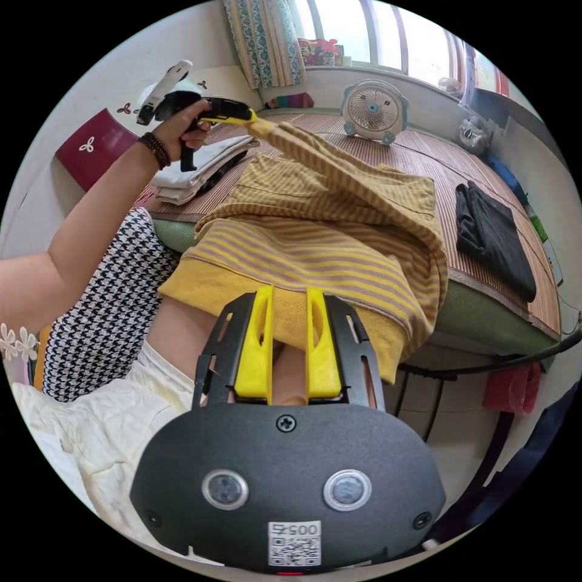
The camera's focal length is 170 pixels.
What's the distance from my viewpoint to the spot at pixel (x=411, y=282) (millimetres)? 276 mm.
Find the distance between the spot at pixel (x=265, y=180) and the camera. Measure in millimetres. 436 mm.
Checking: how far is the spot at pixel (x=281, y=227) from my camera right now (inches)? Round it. 15 in.
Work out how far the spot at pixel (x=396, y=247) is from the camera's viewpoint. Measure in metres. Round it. 0.30 m.
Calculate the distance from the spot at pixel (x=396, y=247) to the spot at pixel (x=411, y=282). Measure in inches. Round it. 3 in.
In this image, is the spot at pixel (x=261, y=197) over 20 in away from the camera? Nope.
